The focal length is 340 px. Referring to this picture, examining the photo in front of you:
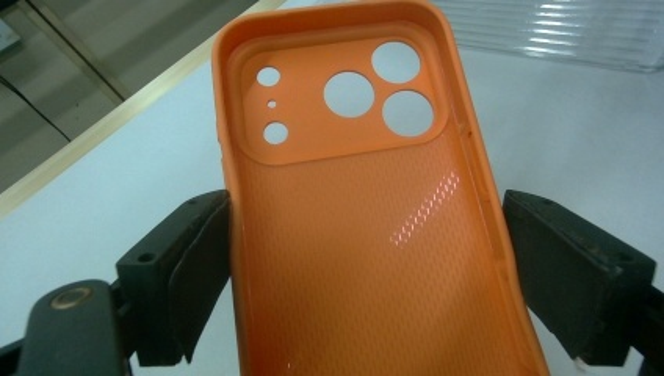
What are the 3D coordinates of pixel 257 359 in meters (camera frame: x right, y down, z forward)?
(-0.018, 0.042, 0.082)

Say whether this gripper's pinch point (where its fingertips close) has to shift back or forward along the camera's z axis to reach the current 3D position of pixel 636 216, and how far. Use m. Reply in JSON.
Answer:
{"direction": "forward", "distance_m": 0.036}

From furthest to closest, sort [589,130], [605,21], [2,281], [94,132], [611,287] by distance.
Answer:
[94,132]
[2,281]
[605,21]
[589,130]
[611,287]

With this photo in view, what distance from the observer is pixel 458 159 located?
96 mm

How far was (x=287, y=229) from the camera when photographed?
0.091 m

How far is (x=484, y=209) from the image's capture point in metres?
0.090

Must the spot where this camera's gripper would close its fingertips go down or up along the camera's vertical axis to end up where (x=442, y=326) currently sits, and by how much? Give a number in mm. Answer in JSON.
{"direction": "down", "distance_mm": 27}

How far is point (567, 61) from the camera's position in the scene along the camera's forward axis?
0.702ft

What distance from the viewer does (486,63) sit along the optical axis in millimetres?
235

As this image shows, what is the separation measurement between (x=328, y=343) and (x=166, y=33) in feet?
5.064

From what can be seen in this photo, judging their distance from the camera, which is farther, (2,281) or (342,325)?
(2,281)

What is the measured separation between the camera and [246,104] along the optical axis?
100 mm

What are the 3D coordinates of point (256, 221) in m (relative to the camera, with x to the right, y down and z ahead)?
(-0.020, 0.009, 0.091)

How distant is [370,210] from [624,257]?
5.3cm

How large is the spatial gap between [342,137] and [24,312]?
0.844 feet

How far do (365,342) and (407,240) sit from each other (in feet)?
0.091

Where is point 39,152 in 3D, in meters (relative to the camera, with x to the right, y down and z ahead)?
(-0.994, -0.120, 1.144)

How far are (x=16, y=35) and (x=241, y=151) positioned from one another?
1371 mm

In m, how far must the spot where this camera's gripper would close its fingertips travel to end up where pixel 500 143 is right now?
0.122

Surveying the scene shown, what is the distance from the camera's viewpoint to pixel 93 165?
0.302 m

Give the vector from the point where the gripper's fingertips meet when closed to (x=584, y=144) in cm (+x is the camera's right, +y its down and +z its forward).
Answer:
(12.3, -3.0, 6.4)

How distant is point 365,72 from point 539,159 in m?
0.128

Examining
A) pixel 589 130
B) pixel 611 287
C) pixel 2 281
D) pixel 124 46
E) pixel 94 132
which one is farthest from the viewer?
pixel 124 46

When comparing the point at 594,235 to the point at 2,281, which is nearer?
the point at 594,235

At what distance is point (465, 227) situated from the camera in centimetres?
9.1

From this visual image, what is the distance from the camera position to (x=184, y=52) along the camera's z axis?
1.402 meters

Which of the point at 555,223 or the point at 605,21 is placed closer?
the point at 555,223
